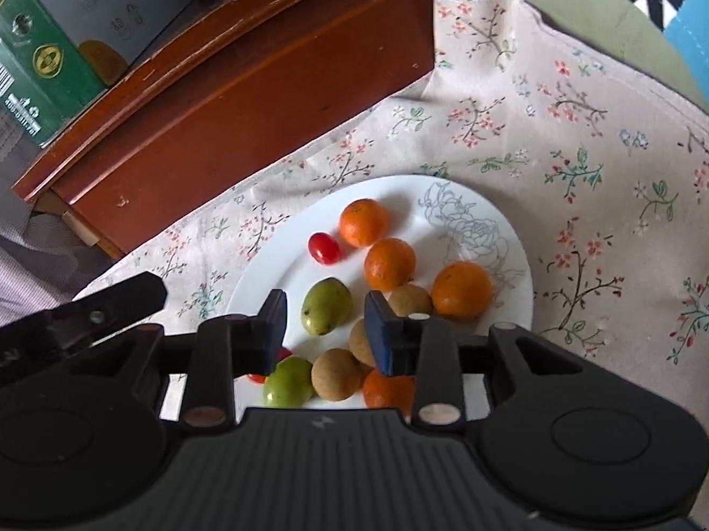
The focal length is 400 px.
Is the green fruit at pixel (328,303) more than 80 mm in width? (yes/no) no
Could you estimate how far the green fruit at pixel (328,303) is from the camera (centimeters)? 23.3 cm or so.
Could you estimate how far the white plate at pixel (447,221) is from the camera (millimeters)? 246 mm or so.
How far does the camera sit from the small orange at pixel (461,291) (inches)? Around 7.5 in.
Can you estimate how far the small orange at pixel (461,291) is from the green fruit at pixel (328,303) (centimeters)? Somewhere around 8.1 cm.
